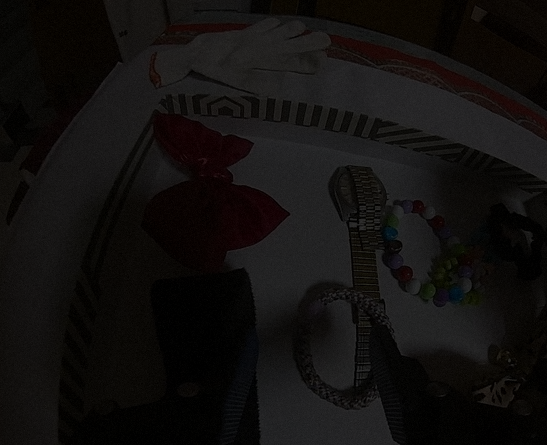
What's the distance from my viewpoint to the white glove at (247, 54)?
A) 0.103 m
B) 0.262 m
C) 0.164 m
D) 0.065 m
B)
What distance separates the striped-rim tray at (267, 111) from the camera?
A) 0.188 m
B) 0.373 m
A)
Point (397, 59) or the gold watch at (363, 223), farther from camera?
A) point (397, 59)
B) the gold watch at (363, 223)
A)
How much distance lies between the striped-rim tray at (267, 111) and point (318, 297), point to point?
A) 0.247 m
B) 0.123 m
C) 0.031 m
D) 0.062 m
B)
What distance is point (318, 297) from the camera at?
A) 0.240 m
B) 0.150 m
B)
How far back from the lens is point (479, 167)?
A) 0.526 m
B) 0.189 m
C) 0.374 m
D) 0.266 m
B)
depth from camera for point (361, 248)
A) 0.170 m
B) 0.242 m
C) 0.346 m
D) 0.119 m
A)
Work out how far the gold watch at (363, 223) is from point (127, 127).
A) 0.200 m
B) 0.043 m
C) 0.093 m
A)
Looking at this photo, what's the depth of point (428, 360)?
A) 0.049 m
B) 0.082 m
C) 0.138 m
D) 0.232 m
C)
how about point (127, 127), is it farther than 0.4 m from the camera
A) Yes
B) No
B)
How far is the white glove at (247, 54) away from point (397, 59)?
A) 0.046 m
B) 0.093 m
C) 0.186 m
C)
